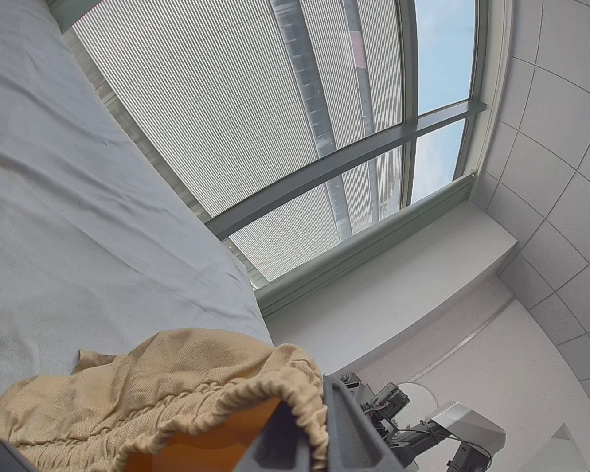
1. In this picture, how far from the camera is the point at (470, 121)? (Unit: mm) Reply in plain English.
Along the camera's viewing axis, the point at (470, 121) is 1749 millimetres out.
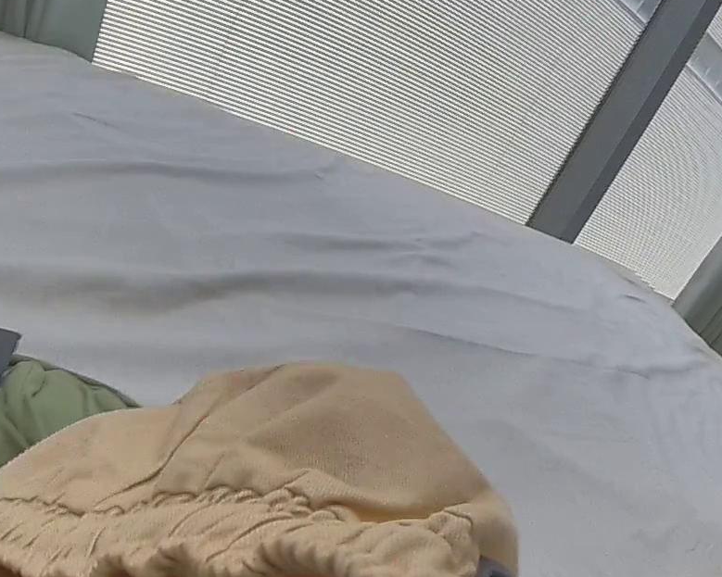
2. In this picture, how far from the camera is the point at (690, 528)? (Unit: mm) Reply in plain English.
Along the camera's viewing axis, the point at (690, 528) is 405 millimetres out.
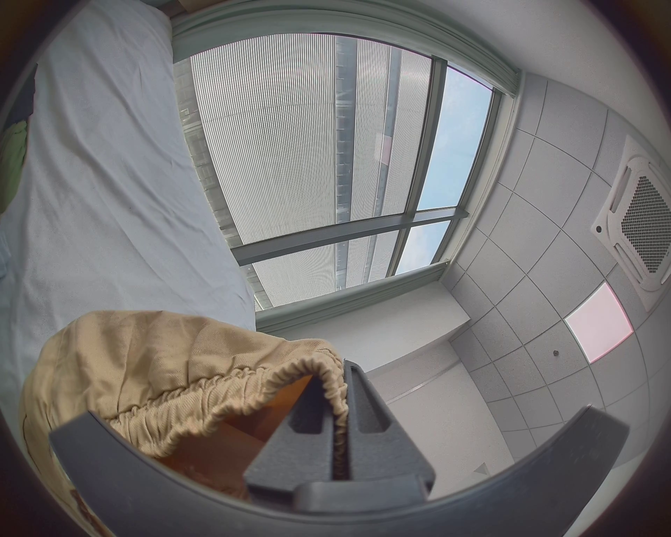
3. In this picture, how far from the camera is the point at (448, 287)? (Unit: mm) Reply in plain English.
Along the camera's viewing axis, the point at (448, 287) is 2473 millimetres out.
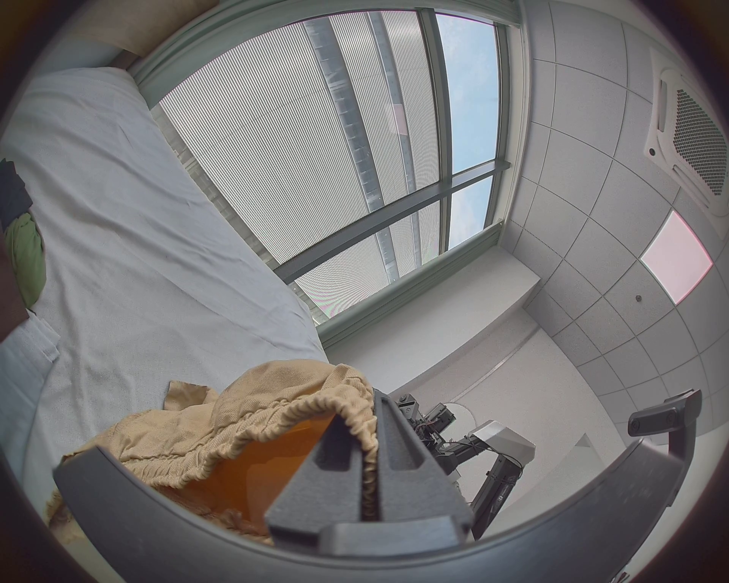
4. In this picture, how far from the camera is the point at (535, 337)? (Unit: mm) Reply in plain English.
Along the camera's viewing axis, the point at (535, 337) is 2225 millimetres out.
